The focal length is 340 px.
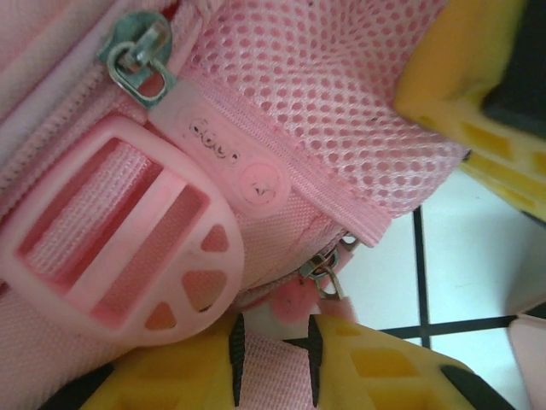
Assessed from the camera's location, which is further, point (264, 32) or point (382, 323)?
point (382, 323)

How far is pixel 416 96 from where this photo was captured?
6.6 centimetres

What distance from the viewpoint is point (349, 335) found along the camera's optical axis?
0.252 ft

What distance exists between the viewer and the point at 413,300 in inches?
4.63

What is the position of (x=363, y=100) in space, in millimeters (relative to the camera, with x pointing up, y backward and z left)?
(25, -79, -22)

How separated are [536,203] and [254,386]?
0.293ft

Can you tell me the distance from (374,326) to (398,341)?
0.137ft

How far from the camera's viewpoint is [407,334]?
4.56 inches

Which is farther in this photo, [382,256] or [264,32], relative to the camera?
[382,256]

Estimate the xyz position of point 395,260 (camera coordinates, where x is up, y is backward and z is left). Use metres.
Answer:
(-0.018, -0.118, -0.043)

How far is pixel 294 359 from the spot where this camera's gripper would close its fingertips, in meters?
0.019

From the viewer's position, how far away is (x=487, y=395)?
5.6 centimetres

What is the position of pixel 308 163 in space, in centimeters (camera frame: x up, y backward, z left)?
(1.0, -7.5, -0.8)

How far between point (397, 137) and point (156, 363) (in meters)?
0.070

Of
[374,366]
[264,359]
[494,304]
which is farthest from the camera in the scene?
[494,304]

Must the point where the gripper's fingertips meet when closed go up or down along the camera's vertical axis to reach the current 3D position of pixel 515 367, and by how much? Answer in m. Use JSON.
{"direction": "down", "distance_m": 0.025}

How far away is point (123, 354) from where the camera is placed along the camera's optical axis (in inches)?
2.68

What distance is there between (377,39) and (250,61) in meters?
0.031

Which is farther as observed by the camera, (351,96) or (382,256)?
(382,256)

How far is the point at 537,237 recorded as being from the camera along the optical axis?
0.133m

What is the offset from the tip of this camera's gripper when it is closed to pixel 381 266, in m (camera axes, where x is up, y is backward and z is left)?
(0.014, -0.022, -0.037)

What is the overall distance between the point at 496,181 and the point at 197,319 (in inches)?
3.00

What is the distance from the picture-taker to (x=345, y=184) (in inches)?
3.00

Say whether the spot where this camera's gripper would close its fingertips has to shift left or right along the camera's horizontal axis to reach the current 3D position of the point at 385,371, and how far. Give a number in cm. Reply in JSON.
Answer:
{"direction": "right", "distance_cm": 2.3}

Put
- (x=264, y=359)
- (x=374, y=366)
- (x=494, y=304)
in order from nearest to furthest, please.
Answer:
(x=374, y=366) → (x=264, y=359) → (x=494, y=304)

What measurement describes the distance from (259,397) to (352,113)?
0.086m

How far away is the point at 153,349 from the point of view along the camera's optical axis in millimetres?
70
